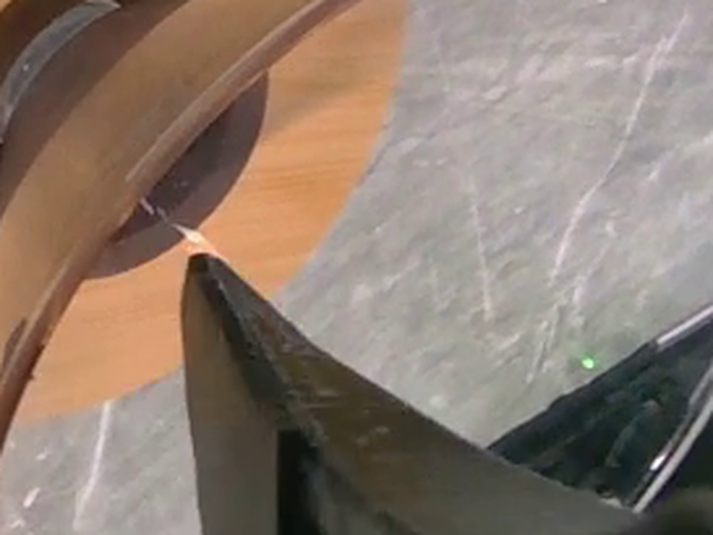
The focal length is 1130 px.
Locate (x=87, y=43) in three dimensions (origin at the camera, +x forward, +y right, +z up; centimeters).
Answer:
(16.6, -4.0, 3.4)

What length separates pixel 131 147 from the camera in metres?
0.128

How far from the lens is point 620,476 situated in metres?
0.566

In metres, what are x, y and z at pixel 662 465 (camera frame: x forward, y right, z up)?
(0.558, 0.129, -0.085)

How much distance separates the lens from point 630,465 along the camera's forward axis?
56.4 centimetres

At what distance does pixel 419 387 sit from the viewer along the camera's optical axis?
0.486 metres

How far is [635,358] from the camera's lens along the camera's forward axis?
58.6cm

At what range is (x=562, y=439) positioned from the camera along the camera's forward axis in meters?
0.561

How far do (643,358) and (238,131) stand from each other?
42.2 cm

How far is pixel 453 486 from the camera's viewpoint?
0.081 m

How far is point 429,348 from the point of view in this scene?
1.560 feet

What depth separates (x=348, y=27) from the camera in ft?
0.663

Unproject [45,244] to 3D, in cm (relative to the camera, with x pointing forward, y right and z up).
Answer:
(13.4, -3.7, 0.3)
